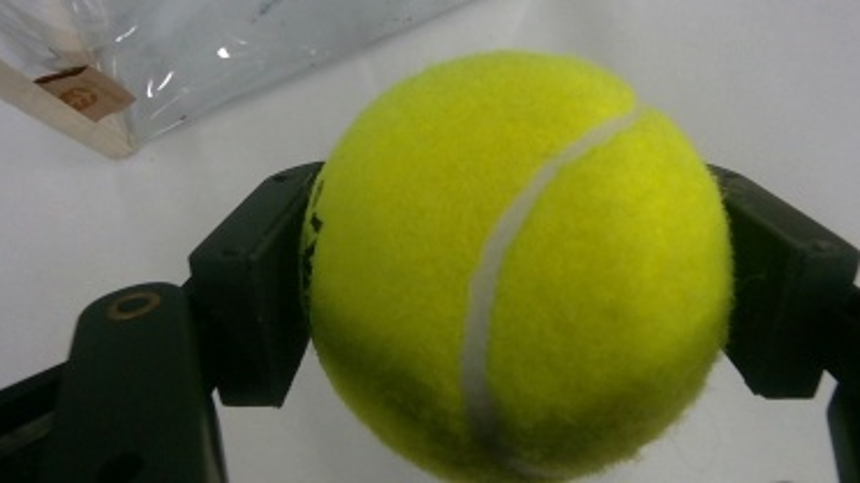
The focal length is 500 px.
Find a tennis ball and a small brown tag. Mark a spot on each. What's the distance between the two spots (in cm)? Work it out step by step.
Tennis ball: pixel (516, 243), depth ~ 6.2 cm
Small brown tag: pixel (84, 88), depth ~ 18.5 cm
Difference across the image ~ 15.5 cm
Depth difference = 18.5 - 6.2 = 12.3 cm
Distance = sqrt(difference across the image**2 + depth difference**2) = sqrt(15.5**2 + 12.3**2) = 19.8 cm
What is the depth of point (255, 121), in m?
0.23
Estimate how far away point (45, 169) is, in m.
0.23
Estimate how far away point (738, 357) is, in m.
0.08
